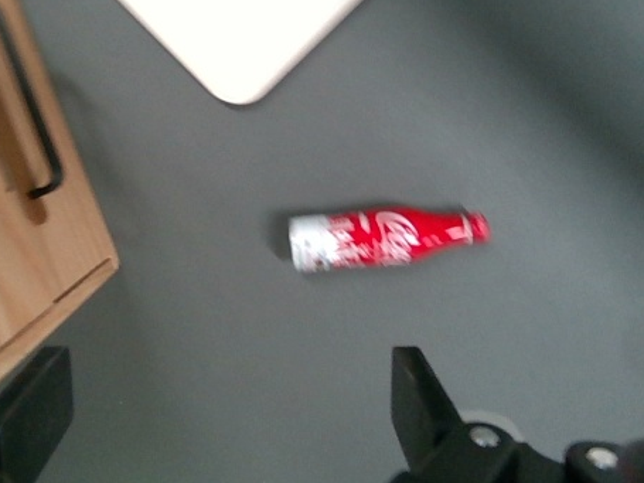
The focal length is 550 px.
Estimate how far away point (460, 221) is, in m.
0.533
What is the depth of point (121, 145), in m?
0.574
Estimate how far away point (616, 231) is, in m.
0.553
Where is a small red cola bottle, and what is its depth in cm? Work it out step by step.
Pixel: (397, 235)
Edges: (290, 245), (488, 227)
Size in the image = √((488 − 290)² + (245 − 227)²) = 199 px
True size ≈ 19.3 cm
Depth = focal length × true size ÷ size in the image = 550 × 19.3 ÷ 199 = 53.3 cm
